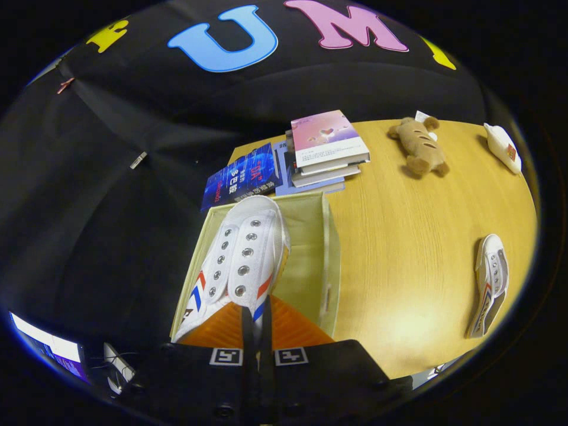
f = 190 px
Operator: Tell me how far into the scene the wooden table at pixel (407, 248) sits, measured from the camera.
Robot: 31.5 cm
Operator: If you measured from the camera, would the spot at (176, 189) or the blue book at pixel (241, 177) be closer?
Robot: the blue book at pixel (241, 177)
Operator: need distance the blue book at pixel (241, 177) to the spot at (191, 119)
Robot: 42.6 cm
